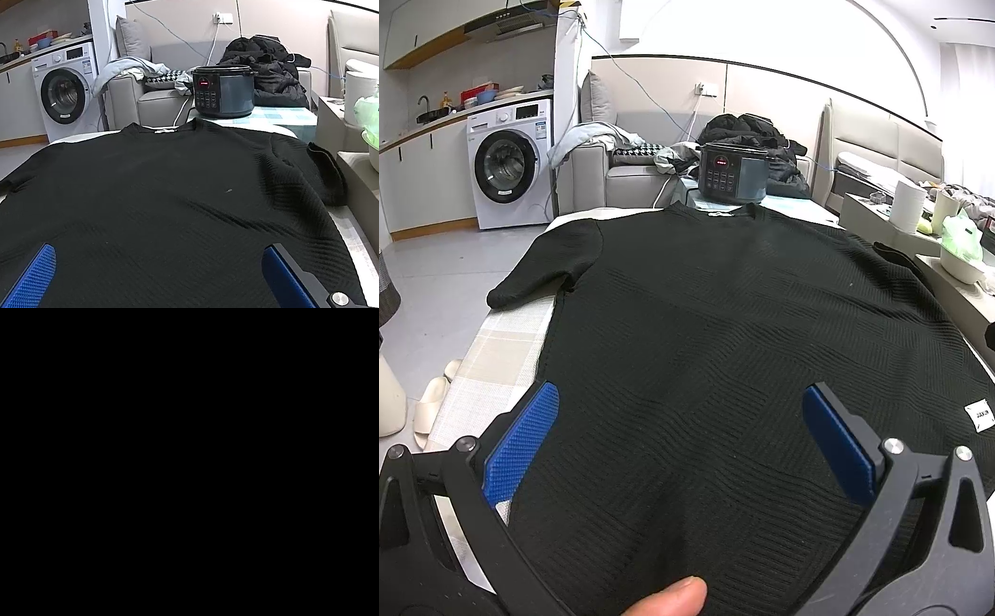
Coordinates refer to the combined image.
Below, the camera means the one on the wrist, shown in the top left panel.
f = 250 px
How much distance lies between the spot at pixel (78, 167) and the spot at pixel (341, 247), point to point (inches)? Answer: The distance is about 19.0 inches.
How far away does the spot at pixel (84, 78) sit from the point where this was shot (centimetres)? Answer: 189.6 centimetres.
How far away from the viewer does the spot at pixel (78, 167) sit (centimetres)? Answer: It's 47.5 centimetres away.
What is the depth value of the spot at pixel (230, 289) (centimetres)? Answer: That's 21.8 centimetres.
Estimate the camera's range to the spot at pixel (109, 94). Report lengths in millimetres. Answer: I'd estimate 1790 millimetres.
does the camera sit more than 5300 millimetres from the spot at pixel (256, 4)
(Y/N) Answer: N
